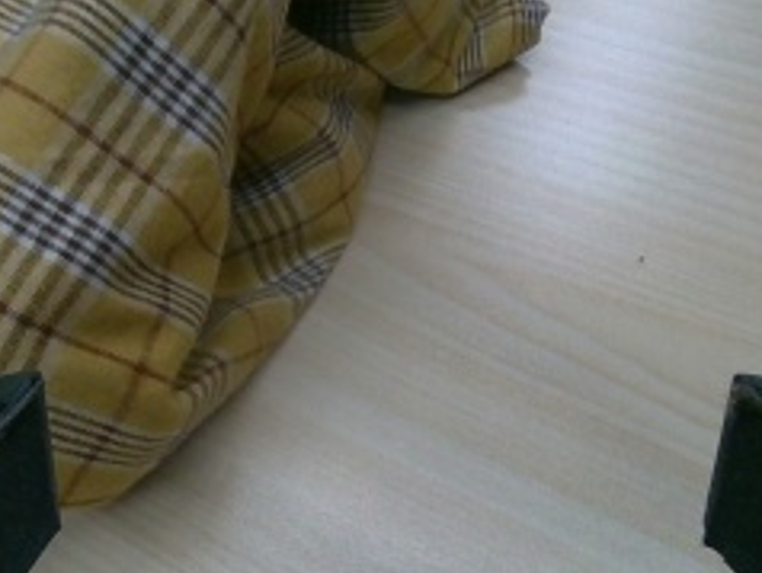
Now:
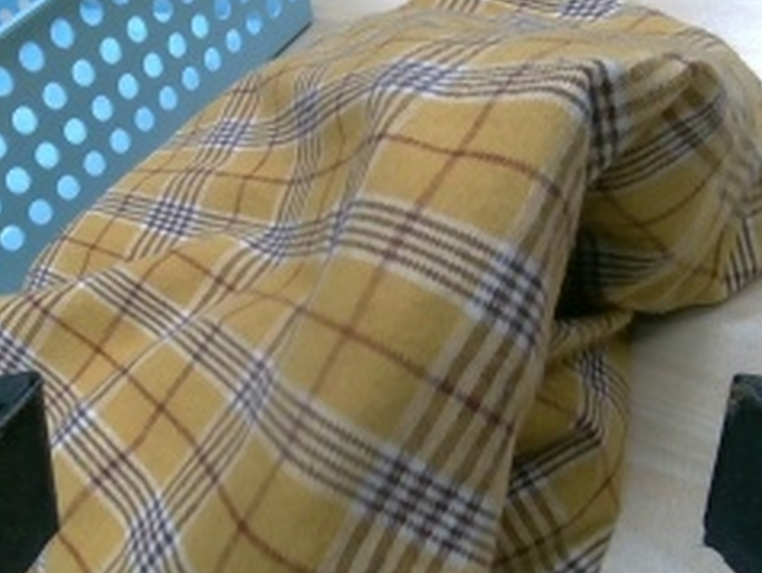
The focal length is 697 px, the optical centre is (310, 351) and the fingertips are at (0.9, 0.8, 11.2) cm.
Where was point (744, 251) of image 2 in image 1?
[473, 52]
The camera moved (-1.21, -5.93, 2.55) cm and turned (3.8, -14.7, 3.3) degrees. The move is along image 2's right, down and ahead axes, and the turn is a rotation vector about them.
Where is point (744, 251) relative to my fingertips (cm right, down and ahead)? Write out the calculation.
Match in image 1: (473, 52)
Lens distortion: small
Corrected for the turn = (473, 52) rotated by (-3.8, 14.7, -3.3) degrees = (652, 65)
Shift in y = 65 - 251 = -186 px
Pixels from centre = 65 - 351 = -286 px
Depth = (focal length * move down - pixels from centre * move ahead) / shift = (697 * (-5.93) - (-286) * 2.55) / (-186) = (-4133.21 - (-729.3)) / (-186) = -3403.91 / (-186) = 18.3 cm
Right of the camera = (x - centre x) * depth / focal length = (744 - 310) * 18.3 / 697 = 11.4 cm
Down from the camera = (y - centre y) * depth / focal length = (251 - 351) * 18.3 / 697 = -2.6 cm
From the fingertips = (right, down, depth) - fingertips = (11.4, -2.6, 18.3) - (0.9, 0.8, 11.2) = (10.5, -3.4, 7.1) cm
Between the fingers? no
